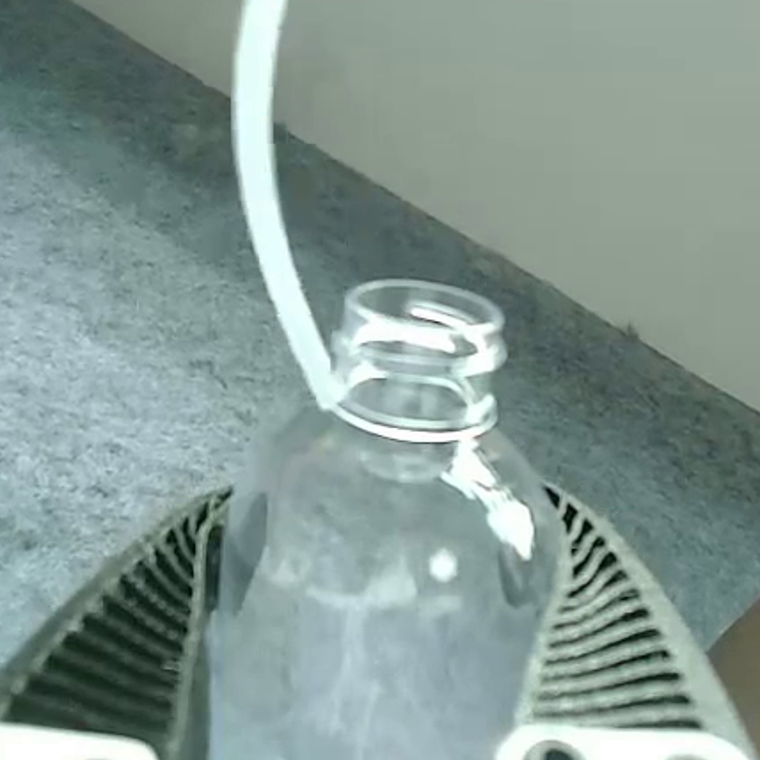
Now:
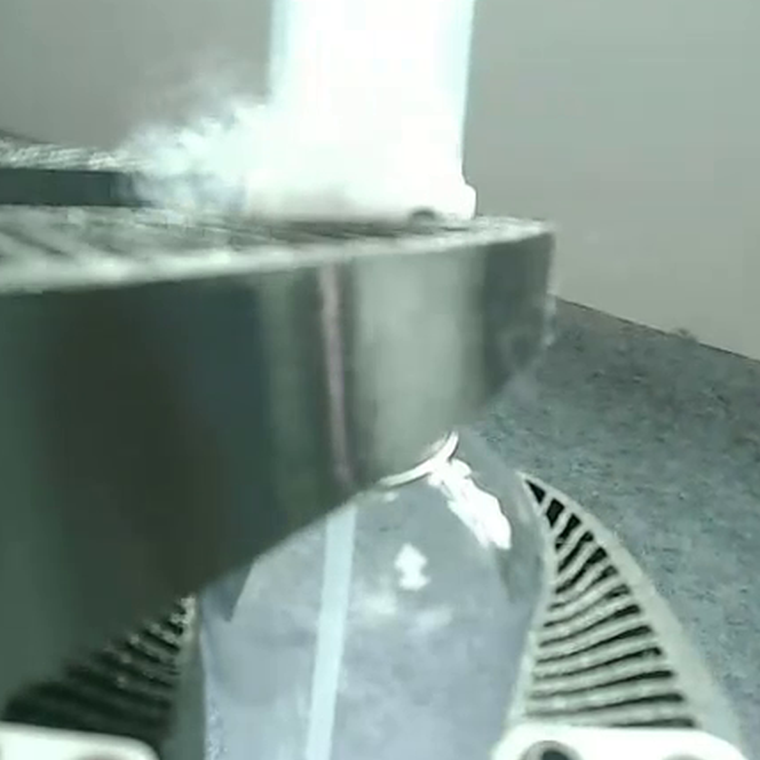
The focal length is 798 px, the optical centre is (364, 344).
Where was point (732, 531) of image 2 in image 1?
[637, 525]
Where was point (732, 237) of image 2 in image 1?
[700, 248]
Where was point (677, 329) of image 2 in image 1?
[625, 325]
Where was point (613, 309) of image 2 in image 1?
[569, 291]
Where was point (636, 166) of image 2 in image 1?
[630, 155]
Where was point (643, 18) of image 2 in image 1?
[678, 8]
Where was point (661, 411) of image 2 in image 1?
[594, 398]
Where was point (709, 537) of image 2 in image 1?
[615, 525]
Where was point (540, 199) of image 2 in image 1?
[528, 165]
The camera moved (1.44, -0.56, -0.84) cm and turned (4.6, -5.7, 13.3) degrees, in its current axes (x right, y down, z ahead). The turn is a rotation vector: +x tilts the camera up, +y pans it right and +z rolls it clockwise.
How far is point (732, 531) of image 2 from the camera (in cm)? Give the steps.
Same point in image 1: (637, 525)
Lens distortion: small
With the camera's turn undone = (637, 525) rotated by (-4.6, 5.7, -13.3) degrees = (780, 520)
Parallax in x = 780 - 732 = 48 px
Pixels from centre = 780 - 364 = 416 px
Depth = (focal length × move right - pixels from centre × move ahead) / parallax = (798 × 1.44 - 416 × (-0.84)) / 48 = (1149.12 - (-349.44)) / 48 = 1498.56 / 48 = 31.2 cm
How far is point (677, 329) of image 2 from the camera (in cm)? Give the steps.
Same point in image 1: (625, 325)
Lens distortion: small
With the camera's turn undone = (625, 325) rotated by (-4.6, 5.7, -13.3) degrees = (710, 318)
Parallax in x = 710 - 677 = 33 px
Pixels from centre = 710 - 364 = 346 px
Depth = (focal length × move right - pixels from centre × move ahead) / parallax = (798 × 1.44 - 346 × (-0.84)) / 33 = (1149.12 - (-290.64)) / 33 = 1439.76 / 33 = 43.6 cm
